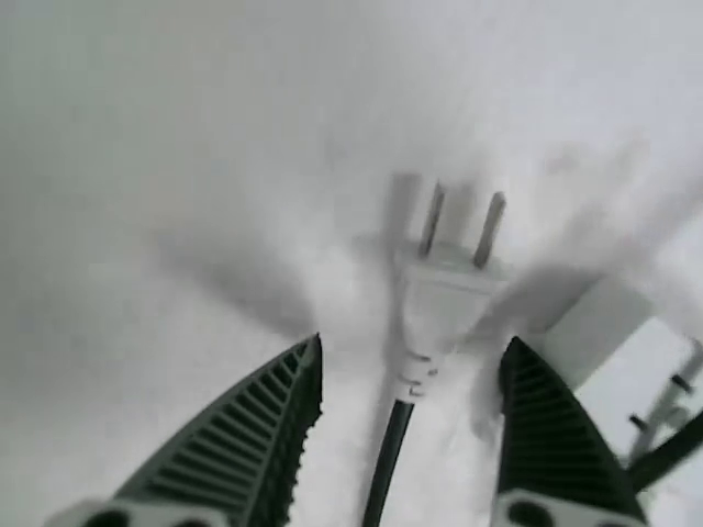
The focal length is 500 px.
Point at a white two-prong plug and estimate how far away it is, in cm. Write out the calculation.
Location: (450, 284)
Opposite edges: (401, 293), (495, 293)
Apparent span = 495 - 401 = 94 px
Real span ≈ 2.2 cm
Depth = focal length · real span / apparent span = 500 · 2.2 / 94 = 11.7 cm
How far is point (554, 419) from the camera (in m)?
0.095
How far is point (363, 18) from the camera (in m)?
0.104
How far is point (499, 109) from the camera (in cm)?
11.2
